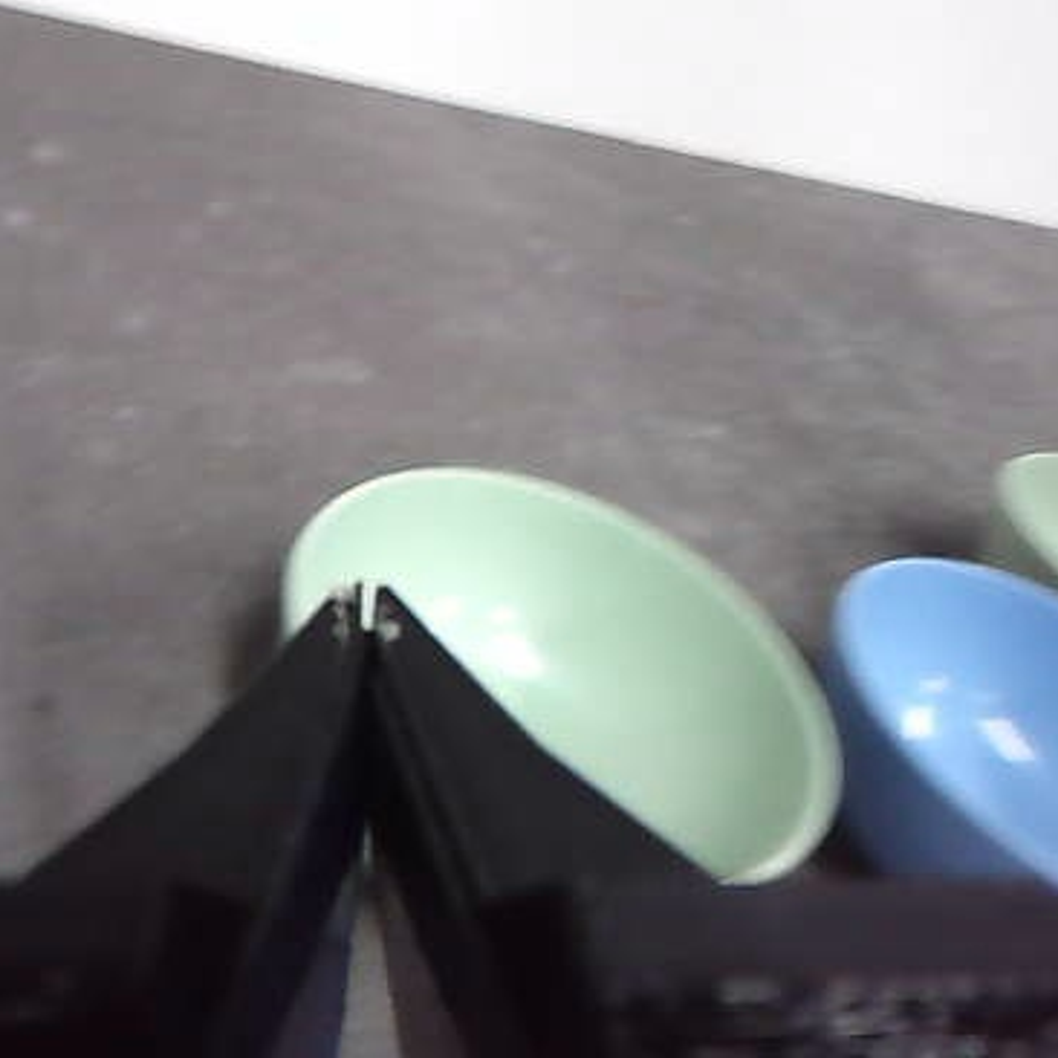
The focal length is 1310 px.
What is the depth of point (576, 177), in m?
0.811
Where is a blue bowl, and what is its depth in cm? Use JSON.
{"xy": [1018, 738], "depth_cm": 41.9}
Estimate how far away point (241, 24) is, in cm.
78.7
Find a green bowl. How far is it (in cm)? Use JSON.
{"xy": [640, 666], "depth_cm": 36.9}
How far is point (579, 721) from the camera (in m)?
0.364
